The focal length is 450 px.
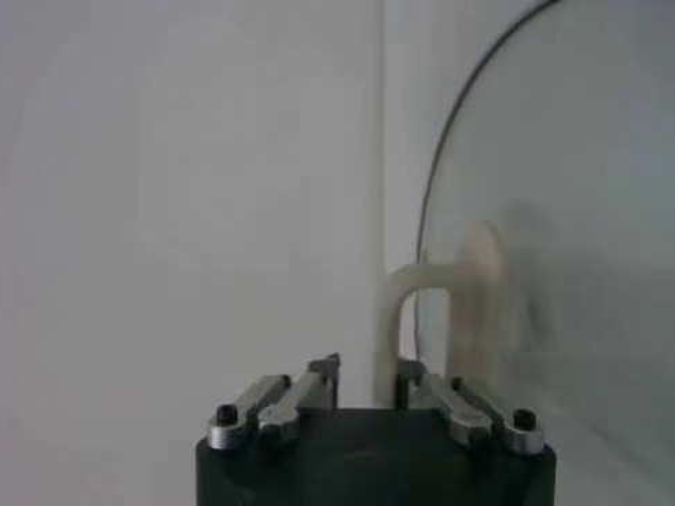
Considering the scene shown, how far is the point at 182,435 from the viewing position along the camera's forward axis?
0.448 m

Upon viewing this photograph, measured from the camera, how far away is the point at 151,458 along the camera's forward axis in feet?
1.467

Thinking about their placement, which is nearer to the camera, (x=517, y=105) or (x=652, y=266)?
(x=652, y=266)

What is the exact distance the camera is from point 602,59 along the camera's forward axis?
13.7 cm

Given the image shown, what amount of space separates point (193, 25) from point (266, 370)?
0.321 metres

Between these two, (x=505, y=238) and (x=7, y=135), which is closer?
(x=505, y=238)

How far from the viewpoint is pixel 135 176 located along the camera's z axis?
0.402 meters

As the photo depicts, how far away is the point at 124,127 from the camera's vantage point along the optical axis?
1.292 ft

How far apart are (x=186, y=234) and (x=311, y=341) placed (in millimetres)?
158

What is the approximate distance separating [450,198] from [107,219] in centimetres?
30.6

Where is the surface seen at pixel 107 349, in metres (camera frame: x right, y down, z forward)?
(-0.215, 0.090, 0.424)

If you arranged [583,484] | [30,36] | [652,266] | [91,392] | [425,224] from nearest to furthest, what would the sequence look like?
[652,266] → [583,484] → [425,224] → [30,36] → [91,392]

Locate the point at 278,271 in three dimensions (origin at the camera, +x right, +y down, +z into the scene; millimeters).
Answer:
(-56, 18, 434)

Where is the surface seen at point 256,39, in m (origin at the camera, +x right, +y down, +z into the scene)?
(-0.071, -0.187, 0.396)

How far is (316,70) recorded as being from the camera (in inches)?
16.04

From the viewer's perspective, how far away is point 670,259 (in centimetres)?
11.7

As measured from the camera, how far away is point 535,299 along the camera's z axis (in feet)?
0.588

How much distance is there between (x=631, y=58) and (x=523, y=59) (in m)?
0.058

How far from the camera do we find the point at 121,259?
41.2 cm

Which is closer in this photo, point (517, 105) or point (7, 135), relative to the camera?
point (517, 105)

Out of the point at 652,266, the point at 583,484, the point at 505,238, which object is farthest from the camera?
the point at 505,238

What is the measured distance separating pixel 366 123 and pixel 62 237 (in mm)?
291

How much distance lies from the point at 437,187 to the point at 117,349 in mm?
332
